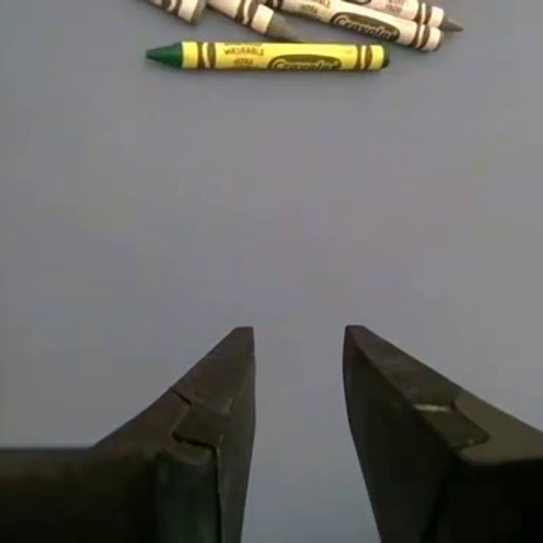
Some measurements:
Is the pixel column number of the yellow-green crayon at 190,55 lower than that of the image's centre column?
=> yes
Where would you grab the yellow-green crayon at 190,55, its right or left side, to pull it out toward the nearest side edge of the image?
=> left
